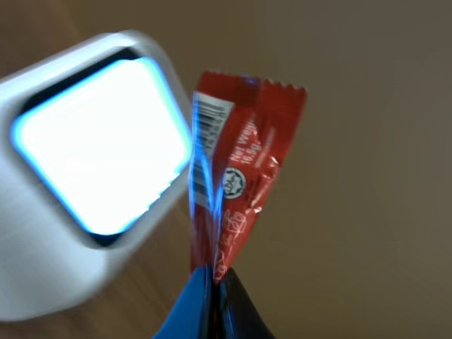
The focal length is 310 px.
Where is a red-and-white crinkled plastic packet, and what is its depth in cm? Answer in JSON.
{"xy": [248, 107], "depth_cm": 7.9}
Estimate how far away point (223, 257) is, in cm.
8.1
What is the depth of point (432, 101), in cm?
22.9
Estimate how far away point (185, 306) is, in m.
0.07
